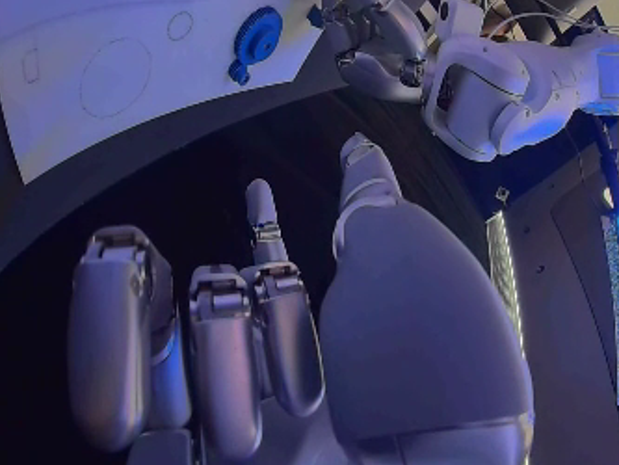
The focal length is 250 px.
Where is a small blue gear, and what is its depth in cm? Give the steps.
Position in the image: (259, 36)
Edges: (244, 64), (273, 7)
Apparent size = √((273 − 244)² + (64 − 7)²) = 64 px
Actual size ≈ 5.9 cm
Distance from the camera = focal length × actual size ÷ apparent size = 250 × 5.9 ÷ 64 = 23.0 cm
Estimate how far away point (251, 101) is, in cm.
36.8
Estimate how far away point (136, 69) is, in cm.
15.0
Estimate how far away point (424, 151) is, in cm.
193.9
